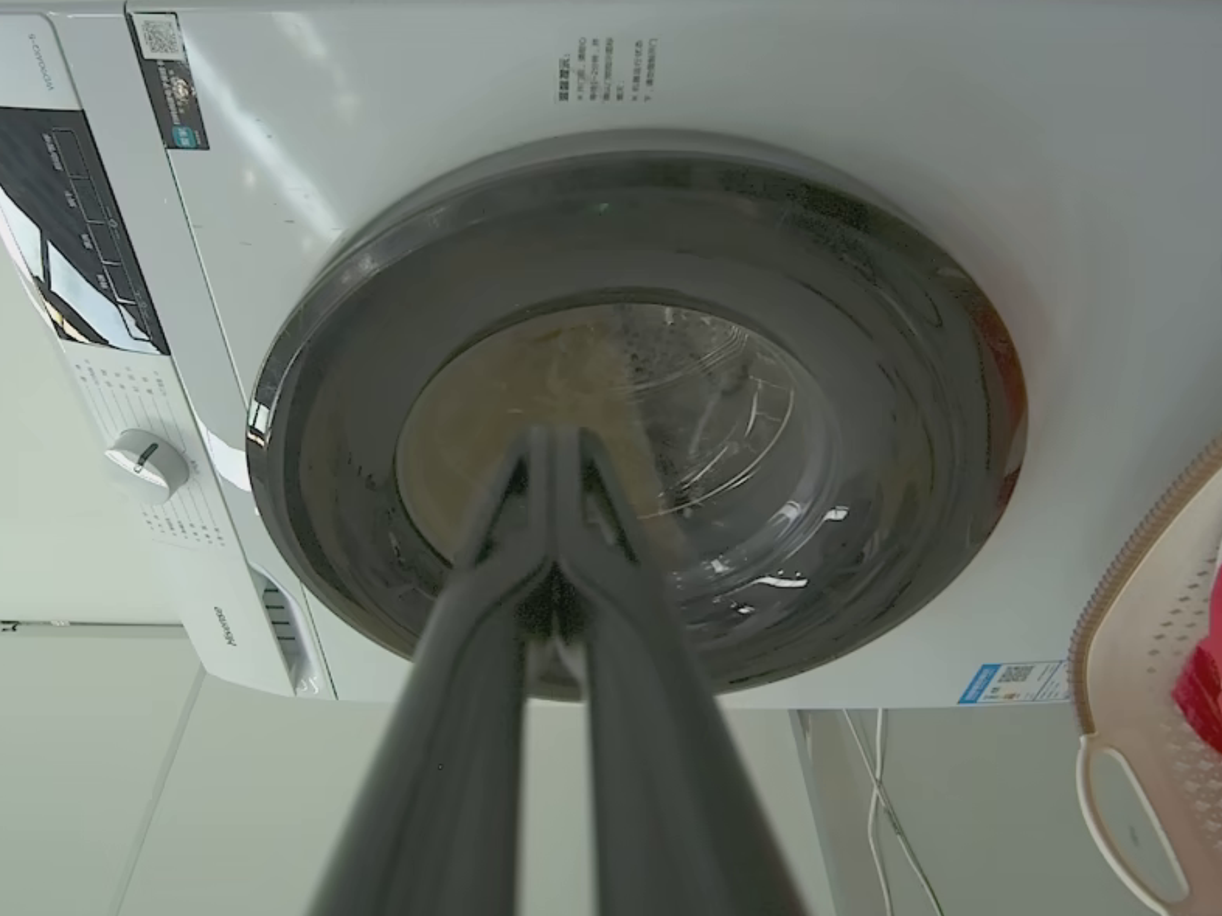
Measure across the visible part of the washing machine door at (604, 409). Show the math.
True size ≈ 44.1 cm
Edge pixels: (264, 372), (1016, 455)
Apparent size = sqrt((1016 - 264)^2 + (455 - 372)^2) = 757 px
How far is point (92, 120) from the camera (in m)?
0.373
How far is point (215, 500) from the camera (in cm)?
55.7
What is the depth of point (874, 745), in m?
1.278
